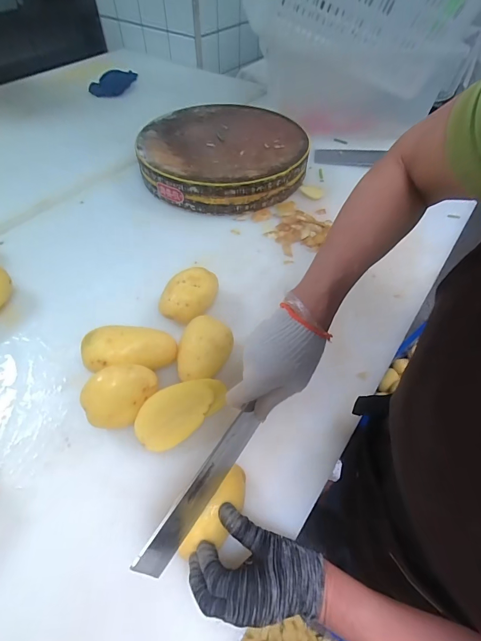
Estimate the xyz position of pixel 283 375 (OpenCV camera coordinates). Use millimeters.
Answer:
(44, 56, 337)

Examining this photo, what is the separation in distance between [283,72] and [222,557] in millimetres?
1153

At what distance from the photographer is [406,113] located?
1.14 metres

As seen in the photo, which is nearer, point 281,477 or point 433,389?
point 433,389

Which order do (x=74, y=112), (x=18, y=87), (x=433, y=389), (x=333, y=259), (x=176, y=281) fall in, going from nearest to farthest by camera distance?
(x=433, y=389) < (x=333, y=259) < (x=176, y=281) < (x=18, y=87) < (x=74, y=112)

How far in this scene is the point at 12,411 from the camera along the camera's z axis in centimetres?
48.7

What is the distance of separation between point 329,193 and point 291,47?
1.369ft

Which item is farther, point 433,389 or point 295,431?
point 295,431

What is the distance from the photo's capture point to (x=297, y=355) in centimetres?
33.8

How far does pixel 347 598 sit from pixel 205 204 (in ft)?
2.42

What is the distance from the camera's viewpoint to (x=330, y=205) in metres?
0.82

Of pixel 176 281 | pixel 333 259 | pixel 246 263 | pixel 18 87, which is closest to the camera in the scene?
pixel 333 259

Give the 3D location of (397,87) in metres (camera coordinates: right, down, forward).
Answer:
(0.429, -0.636, 0.913)

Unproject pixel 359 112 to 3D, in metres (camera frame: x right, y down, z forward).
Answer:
(0.406, -0.710, 1.139)

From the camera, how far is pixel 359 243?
36.0cm

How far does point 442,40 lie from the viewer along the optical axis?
832 millimetres

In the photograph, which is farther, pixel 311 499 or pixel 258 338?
pixel 311 499

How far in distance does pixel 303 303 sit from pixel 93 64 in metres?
1.32

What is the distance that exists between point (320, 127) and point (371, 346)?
929 mm

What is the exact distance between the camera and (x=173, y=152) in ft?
2.78

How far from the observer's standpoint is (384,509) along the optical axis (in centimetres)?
40.7

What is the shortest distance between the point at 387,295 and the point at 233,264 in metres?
0.31

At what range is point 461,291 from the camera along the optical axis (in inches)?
9.58
